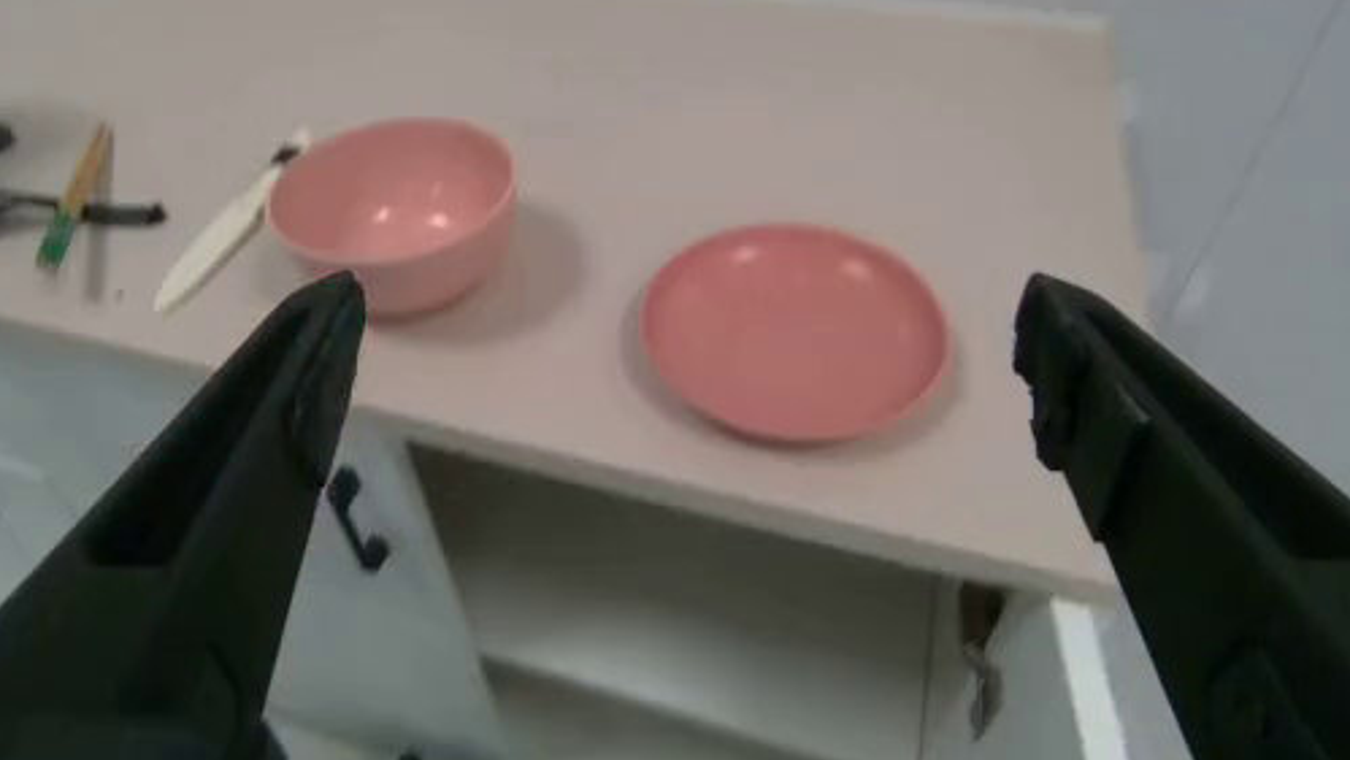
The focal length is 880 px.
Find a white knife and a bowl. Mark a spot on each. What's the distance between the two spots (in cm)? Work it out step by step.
White knife: pixel (239, 217), depth: about 60.2 cm
Bowl: pixel (388, 204), depth: about 57.3 cm
Gap across the image: about 11.0 cm
Depth gap = 60.2 - 57.3 = 2.9 cm
Total distance = sqrt(gap across the image^2 + depth gap^2) = sqrt(11.0^2 + 2.9^2) = 11.4 cm
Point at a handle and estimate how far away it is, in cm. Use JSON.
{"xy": [371, 550], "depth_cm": 61.9}
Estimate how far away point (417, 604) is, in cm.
68.6
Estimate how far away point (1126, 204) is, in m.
0.58
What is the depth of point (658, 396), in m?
0.48
